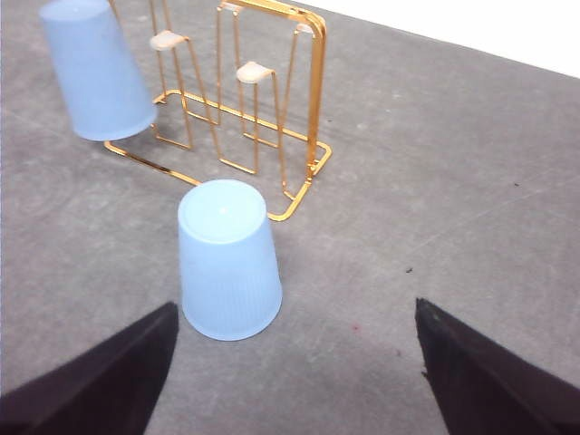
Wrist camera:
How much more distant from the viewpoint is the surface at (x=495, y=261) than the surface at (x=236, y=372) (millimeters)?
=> 79 mm
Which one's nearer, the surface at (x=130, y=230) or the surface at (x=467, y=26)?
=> The surface at (x=130, y=230)
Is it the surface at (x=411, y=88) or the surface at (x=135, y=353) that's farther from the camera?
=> The surface at (x=411, y=88)
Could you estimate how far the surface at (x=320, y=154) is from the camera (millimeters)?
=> 467 mm
